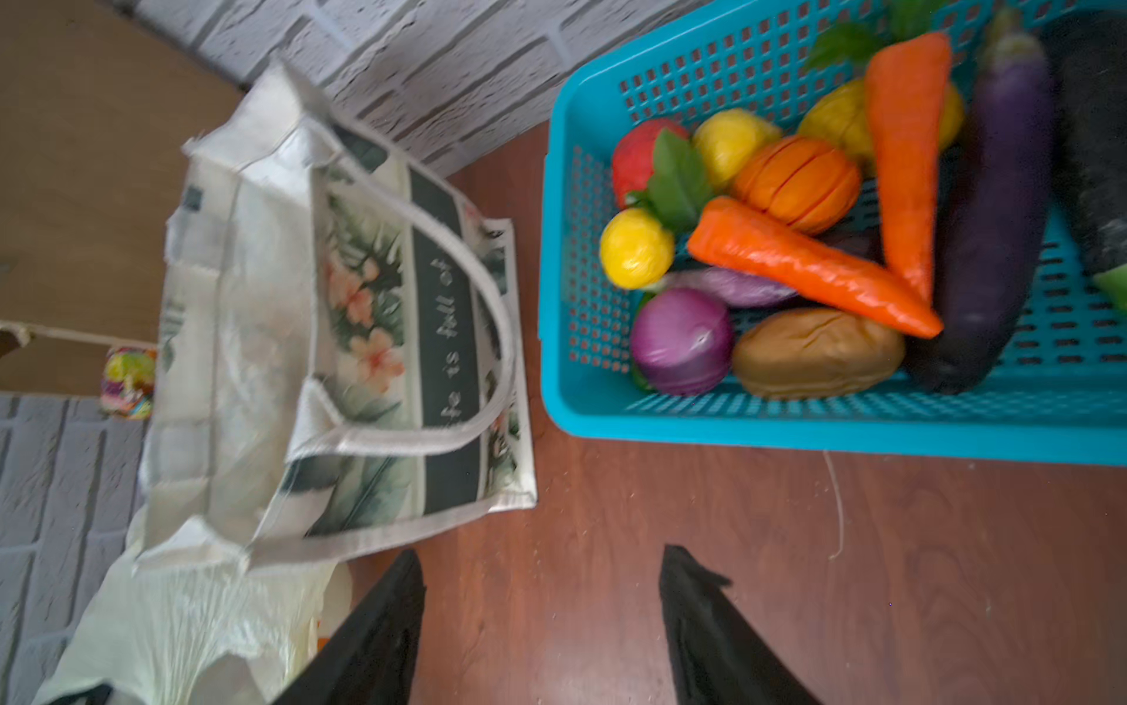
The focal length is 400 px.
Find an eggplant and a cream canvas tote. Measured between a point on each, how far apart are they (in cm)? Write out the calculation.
Eggplant: pixel (988, 244), depth ≈ 20.6 cm
Cream canvas tote: pixel (274, 306), depth ≈ 32.0 cm
Gap in the image plane ≈ 44.7 cm
Depth gap = 32.0 - 20.6 = 11.4 cm
Distance = √(gap in the image plane² + depth gap²) = √(44.7² + 11.4²) = 46.1 cm
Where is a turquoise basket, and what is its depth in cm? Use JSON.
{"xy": [793, 433], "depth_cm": 19.7}
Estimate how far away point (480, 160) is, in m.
0.511
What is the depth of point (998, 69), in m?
0.214
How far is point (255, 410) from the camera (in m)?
0.299
